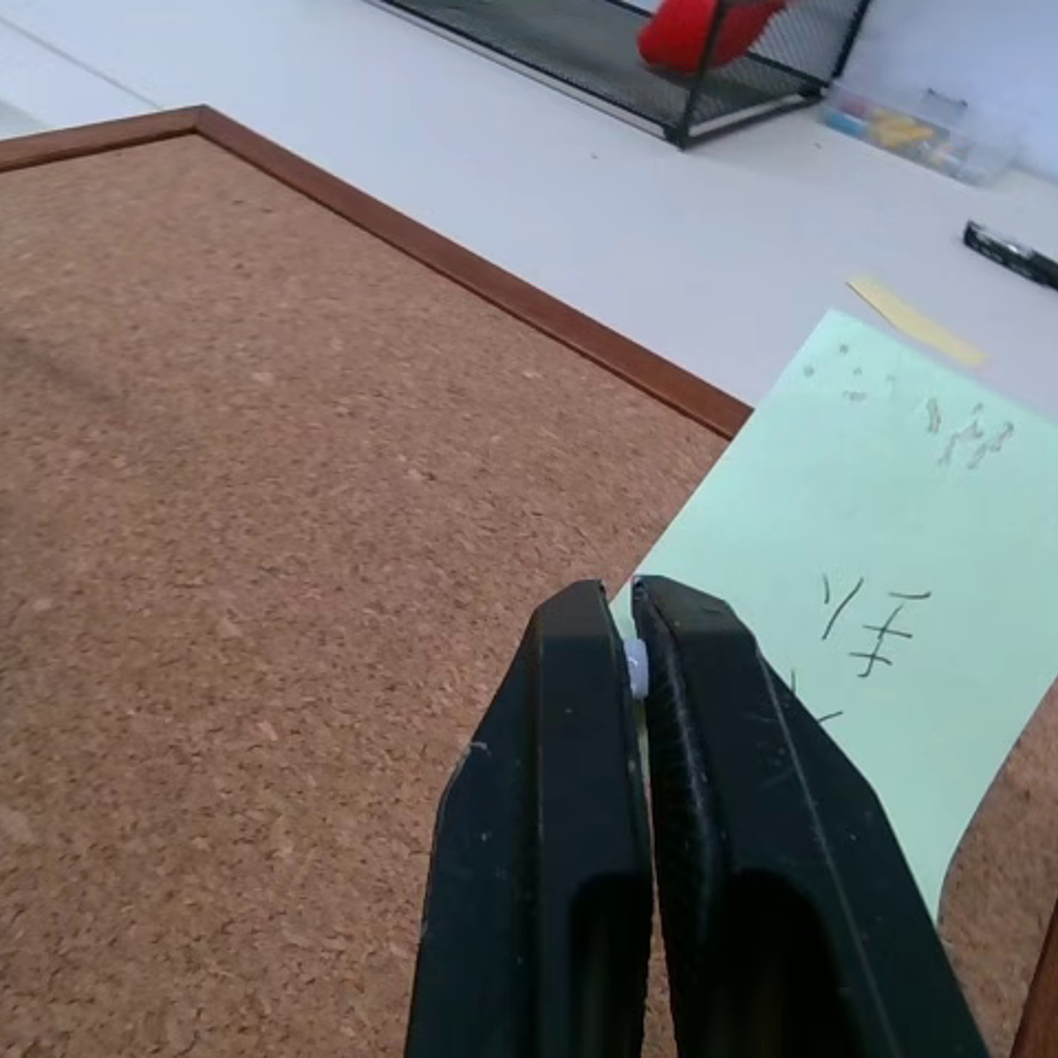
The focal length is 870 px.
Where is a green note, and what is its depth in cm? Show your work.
Location: (920, 545)
Edge pixels: (694, 496), (1043, 693)
Size in pixels = sqrt((1043 - 694)^2 + (693 - 496)^2) = 401 px
Physical size: about 5.1 cm
Depth = focal length * physical size / size in pixels = 870 * 5.1 / 401 = 11.1 cm
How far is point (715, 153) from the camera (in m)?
0.41
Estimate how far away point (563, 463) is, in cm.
22.5
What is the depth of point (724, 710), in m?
0.07
